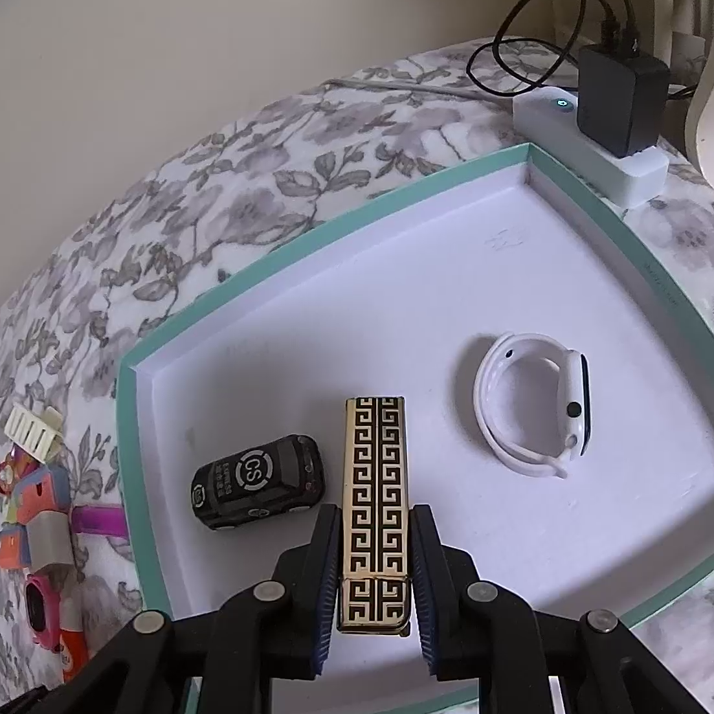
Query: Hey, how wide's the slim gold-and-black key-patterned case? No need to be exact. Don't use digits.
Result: two centimetres
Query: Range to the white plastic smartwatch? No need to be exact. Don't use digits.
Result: seventeen centimetres
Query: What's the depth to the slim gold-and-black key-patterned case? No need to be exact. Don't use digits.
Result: twelve centimetres
